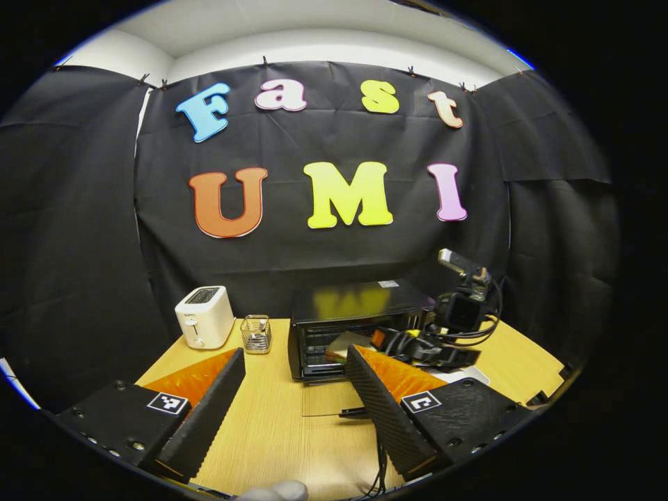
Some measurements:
* **the point at <476, 239> distance to camera:** 34.6 inches
* **the point at <135, 255> distance to camera:** 23.1 inches
* **estimated depth of the point at <433, 282>:** 34.0 inches
* **sensor-to-point at <221, 334> distance:** 20.0 inches
* **the point at <132, 147> observed depth:** 20.5 inches
* **the point at <367, 247> depth:** 31.4 inches
* **estimated 3D distance, the point at <221, 334> to the point at <135, 255>:** 20.1 inches
* **the point at <258, 171> distance from the point at <476, 239>:** 38.6 inches
